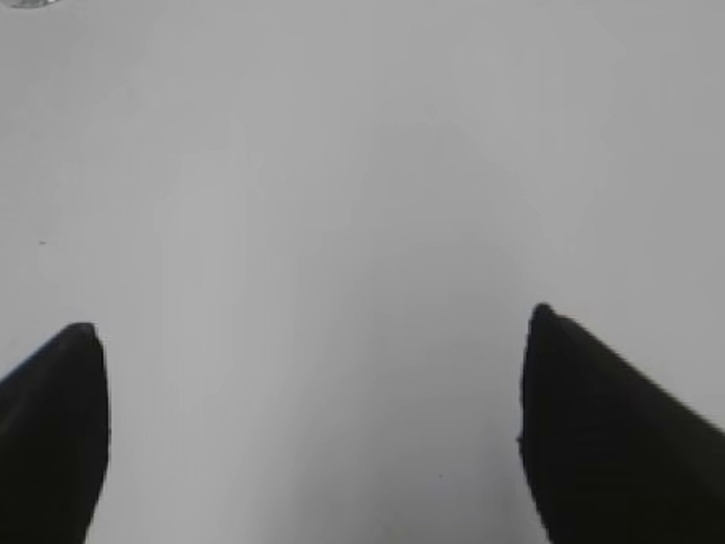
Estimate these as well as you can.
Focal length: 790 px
1. Estimate the camera's range to the spot at pixel [485, 117]. [cm] A rough figure will do.
42 cm
2. Is the spot at pixel [451, 310] at less than 20 cm from the camera?
no
3. How far does the camera sit from the spot at pixel [580, 241]? [cm] A rough figure will do.
38 cm
4. The spot at pixel [520, 99] — depth? [cm] A rough figure will do.
43 cm
5. Measure how far the spot at pixel [580, 241] and the spot at pixel [121, 183] are from each other. [cm] A rough figure will do.
23 cm
6. Length of the straight line joining the spot at pixel [330, 120] and the spot at pixel [451, 310]? [cm] A rough figure will do.
13 cm
7. Has the spot at pixel [121, 183] got more than 20 cm of space between it and the camera?
yes
8. How far from the camera would you say the spot at pixel [675, 155] is? [cm] A rough figure will do.
41 cm
